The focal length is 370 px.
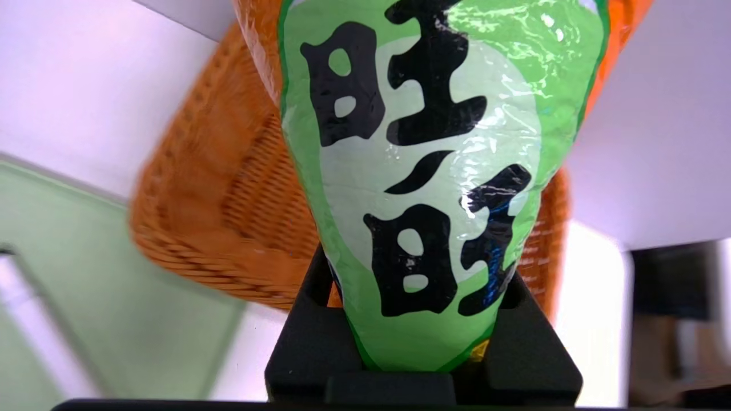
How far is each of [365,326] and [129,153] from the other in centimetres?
29.3

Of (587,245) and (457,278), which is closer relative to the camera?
(457,278)

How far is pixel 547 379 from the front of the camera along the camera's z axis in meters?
0.065

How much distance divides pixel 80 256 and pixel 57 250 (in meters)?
0.014

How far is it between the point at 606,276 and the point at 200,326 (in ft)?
1.424

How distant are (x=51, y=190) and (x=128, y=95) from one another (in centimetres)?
9.2

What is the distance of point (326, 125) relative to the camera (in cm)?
5.5

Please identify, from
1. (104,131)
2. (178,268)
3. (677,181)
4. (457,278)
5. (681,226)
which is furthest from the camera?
(681,226)

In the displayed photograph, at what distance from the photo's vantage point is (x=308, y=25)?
51 mm

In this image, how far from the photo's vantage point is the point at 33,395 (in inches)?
9.13

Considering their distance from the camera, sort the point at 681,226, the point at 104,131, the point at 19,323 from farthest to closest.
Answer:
the point at 681,226, the point at 104,131, the point at 19,323

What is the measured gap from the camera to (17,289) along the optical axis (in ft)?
0.752

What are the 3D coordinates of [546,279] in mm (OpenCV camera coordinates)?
(139, 56, 288)

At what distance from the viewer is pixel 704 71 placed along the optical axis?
0.231 metres

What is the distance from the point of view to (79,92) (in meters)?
0.286

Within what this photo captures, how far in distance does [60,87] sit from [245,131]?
0.466 feet

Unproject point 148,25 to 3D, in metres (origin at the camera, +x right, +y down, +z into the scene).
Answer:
(-0.190, -0.157, 0.317)

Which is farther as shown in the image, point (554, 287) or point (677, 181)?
point (677, 181)

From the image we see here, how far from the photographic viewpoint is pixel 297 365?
6.8cm

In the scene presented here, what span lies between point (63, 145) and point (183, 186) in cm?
11.6

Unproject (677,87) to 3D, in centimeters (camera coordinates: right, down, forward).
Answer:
(20.7, -8.1, 24.6)

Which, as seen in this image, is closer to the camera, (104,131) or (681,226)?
(104,131)

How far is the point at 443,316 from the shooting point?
0.063 m
